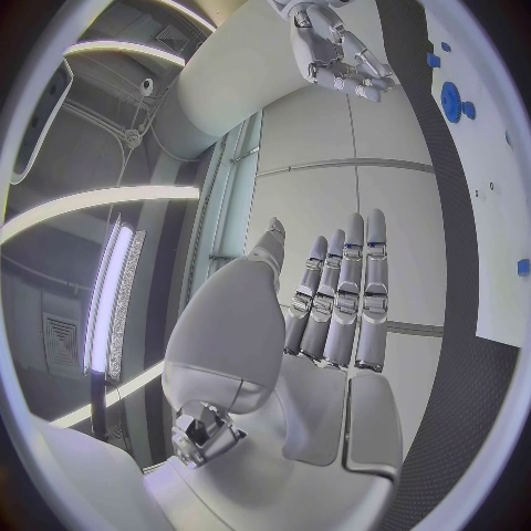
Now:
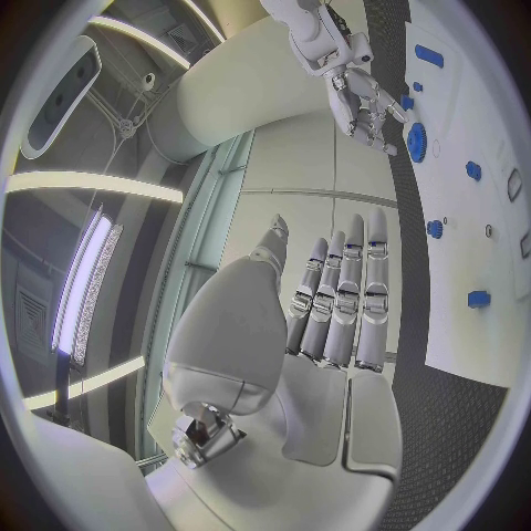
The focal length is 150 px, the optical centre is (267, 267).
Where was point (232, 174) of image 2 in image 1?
[245, 159]
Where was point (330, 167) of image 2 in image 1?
[347, 135]
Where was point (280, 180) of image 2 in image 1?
[297, 157]
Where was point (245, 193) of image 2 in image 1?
[261, 176]
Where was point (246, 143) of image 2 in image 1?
[254, 126]
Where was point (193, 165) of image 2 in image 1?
[204, 159]
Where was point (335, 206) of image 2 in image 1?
[358, 176]
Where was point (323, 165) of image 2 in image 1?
[340, 134]
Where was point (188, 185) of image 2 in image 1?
[203, 179]
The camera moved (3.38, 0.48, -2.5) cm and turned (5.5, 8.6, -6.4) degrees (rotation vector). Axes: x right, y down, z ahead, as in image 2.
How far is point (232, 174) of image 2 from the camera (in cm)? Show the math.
Same point in image 1: (245, 159)
Lens distortion: too large to triangulate
Depth by eye: about 196.7 cm
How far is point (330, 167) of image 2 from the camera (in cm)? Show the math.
Same point in image 1: (347, 135)
Lens distortion: too large to triangulate
Depth by eye: about 104.7 cm
